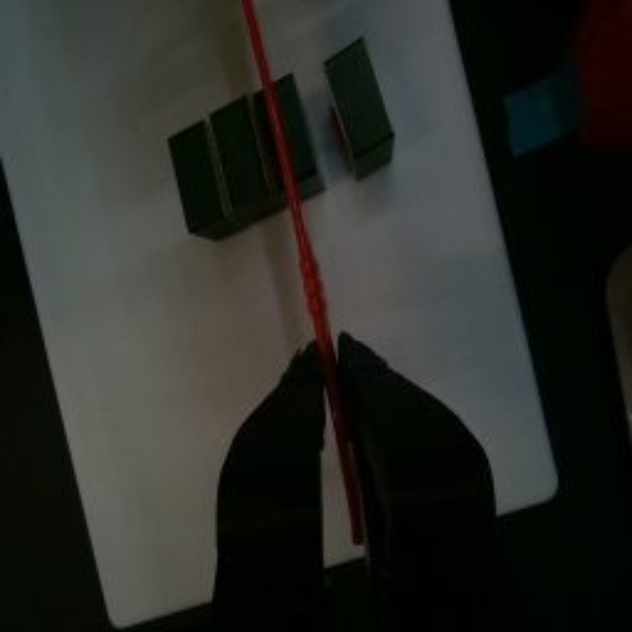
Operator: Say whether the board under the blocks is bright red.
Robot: No, it's white.
Operator: Give the depth of the surface at column 386, row 228 relative to the camera. I need it in centimeters. Just the number.
Robot: 21.8
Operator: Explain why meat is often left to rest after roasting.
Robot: Resting helps the meat hold on to its juices when it is cut.
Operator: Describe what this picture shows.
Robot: A dark gripper holds a thin red stick-like object above a white board with four dark green blocks on it, in dim light.
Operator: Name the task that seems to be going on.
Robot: Possibly moving or pushing blocks with a red stick.
Operator: Distance of the surface at column 43, row 366 from the lens, in centimeters? Just the number.
Robot: 25.0
Operator: distance camera the point at column 243, row 154
I need it in centimeters. Just the number.
Robot: 18.8
